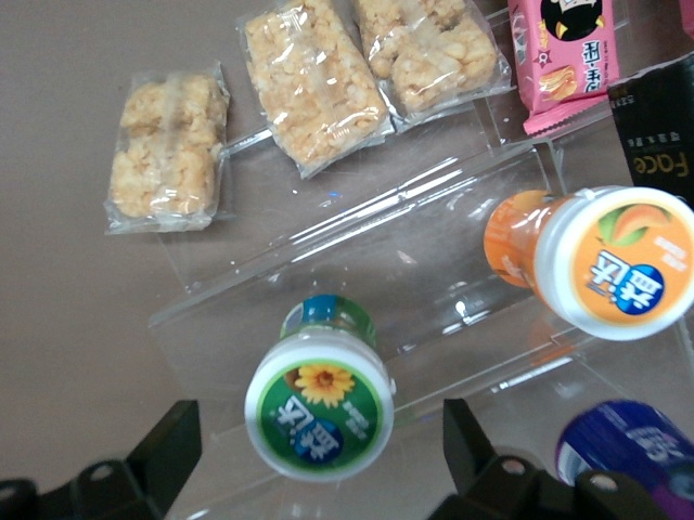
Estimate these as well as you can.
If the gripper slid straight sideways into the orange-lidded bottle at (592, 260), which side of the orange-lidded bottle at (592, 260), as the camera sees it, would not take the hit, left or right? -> right
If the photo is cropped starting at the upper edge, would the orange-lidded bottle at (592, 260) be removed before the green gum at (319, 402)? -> yes
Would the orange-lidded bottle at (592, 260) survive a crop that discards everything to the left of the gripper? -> yes
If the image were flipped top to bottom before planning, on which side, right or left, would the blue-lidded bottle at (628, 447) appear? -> right
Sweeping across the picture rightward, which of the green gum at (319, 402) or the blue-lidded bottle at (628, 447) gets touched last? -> the blue-lidded bottle
